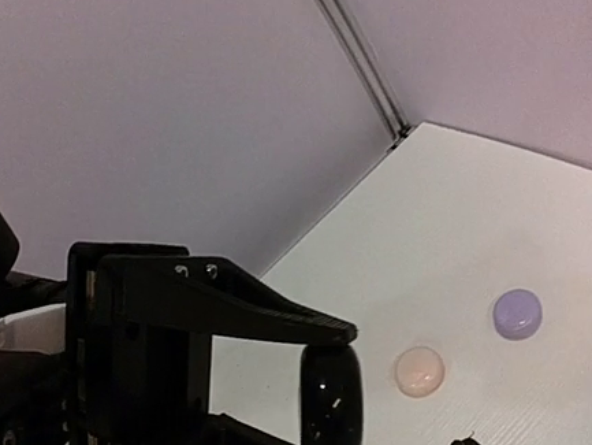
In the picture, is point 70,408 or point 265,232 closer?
point 70,408

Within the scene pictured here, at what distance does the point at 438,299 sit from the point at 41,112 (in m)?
0.52

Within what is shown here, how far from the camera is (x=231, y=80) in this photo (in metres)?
0.63

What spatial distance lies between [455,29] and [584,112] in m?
0.18

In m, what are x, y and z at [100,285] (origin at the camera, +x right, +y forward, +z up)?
(-0.070, 0.156, -0.022)

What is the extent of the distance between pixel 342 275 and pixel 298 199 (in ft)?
0.64

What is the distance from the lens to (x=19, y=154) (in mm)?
512

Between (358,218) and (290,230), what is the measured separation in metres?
0.15

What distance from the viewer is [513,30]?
438 mm

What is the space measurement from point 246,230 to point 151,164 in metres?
0.19

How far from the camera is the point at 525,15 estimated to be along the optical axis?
0.41 meters

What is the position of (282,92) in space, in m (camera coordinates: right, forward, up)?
(-0.020, 0.670, 0.191)

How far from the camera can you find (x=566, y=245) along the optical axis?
43.8cm

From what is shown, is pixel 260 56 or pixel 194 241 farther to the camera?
pixel 194 241

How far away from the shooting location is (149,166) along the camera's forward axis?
0.61m

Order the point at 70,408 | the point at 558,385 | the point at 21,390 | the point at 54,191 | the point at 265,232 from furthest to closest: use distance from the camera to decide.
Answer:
the point at 265,232 > the point at 54,191 > the point at 558,385 > the point at 70,408 > the point at 21,390

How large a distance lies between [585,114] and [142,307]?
489mm

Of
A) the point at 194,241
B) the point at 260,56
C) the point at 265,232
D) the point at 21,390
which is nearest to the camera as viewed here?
the point at 21,390

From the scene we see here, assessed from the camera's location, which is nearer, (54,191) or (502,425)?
(502,425)

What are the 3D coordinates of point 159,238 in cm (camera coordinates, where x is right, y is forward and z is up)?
(-19.5, 64.8, -2.3)

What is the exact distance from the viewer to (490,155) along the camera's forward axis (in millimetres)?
590

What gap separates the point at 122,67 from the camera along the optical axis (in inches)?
21.45

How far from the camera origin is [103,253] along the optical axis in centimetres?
16.2
